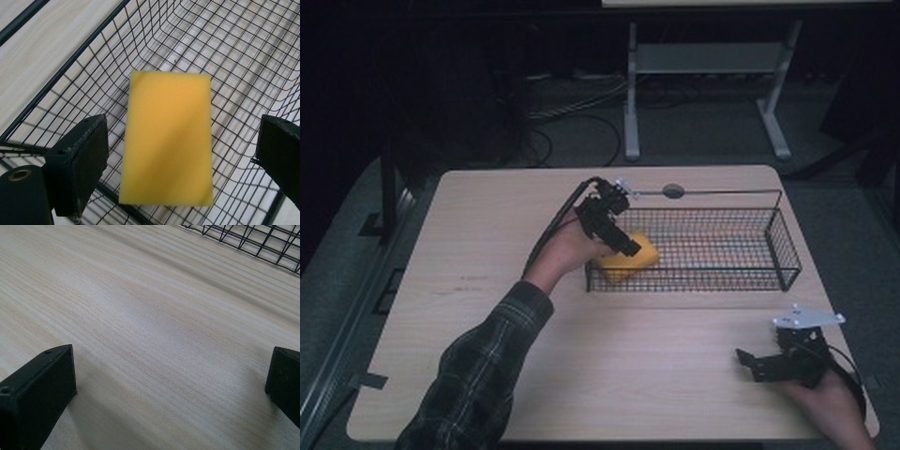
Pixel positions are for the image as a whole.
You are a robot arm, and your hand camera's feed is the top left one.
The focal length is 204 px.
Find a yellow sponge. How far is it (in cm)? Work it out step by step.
Position in the image: (168, 140)
Opposite edges: (166, 204), (169, 72)
Size in the image = √((169 − 166)² + (204 − 72)²) = 132 px
True size ≈ 10.5 cm
Distance from the camera = focal length × true size ÷ size in the image = 204 × 10.5 ÷ 132 = 16.2 cm
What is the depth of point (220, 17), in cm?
22.5
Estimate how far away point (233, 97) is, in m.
0.203
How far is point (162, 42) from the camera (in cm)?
21.7
